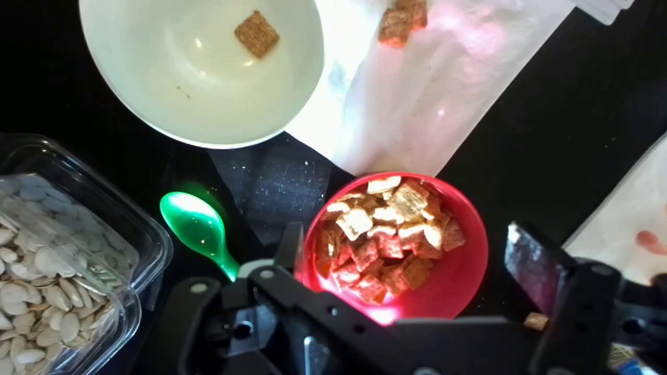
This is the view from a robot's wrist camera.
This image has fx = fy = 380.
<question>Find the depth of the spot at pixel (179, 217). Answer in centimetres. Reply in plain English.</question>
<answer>The depth is 26.1 centimeters.</answer>
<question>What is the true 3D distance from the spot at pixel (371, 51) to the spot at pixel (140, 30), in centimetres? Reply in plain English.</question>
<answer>It comes to 13.1 centimeters.</answer>
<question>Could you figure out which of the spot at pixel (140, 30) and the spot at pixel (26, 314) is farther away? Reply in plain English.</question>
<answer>The spot at pixel (26, 314) is deeper.</answer>
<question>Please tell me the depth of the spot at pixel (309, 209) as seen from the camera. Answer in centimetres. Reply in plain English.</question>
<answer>Somewhere near 27.5 centimeters.</answer>
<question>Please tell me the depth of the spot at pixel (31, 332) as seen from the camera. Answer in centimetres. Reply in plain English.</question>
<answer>24.3 centimeters, roughly.</answer>
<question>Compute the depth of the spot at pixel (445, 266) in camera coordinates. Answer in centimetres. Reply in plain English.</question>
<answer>Estimated at 27.5 centimeters.</answer>
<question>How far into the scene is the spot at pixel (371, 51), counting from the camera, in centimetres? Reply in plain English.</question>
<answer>I'd say 24.1 centimeters.</answer>
